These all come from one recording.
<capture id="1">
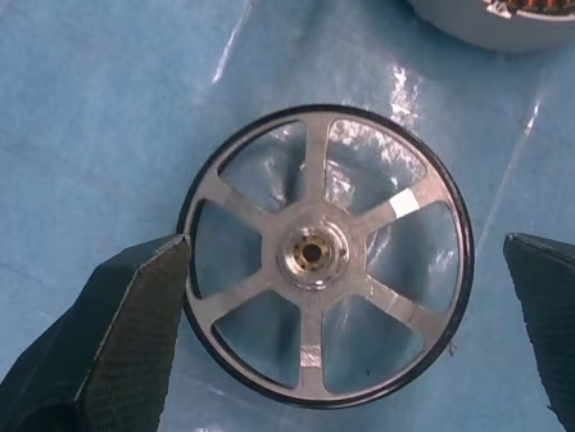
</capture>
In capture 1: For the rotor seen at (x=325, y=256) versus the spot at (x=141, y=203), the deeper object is the spot at (x=141, y=203).
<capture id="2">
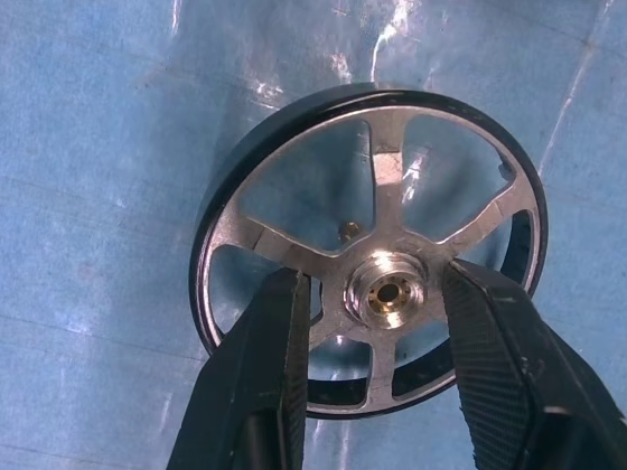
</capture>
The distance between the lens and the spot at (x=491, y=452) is 72 mm.
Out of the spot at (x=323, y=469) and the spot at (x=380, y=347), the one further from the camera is the spot at (x=323, y=469).
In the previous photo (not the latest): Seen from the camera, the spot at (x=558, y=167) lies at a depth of 178 mm.
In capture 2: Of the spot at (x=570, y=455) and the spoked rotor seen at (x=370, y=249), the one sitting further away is the spoked rotor seen at (x=370, y=249).
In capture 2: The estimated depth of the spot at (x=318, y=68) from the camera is 108 mm.
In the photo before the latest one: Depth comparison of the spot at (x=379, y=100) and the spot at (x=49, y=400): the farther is the spot at (x=379, y=100).
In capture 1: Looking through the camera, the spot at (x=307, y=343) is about 133 mm away.
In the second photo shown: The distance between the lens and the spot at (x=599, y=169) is 124 mm.
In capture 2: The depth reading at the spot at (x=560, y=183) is 122 mm.
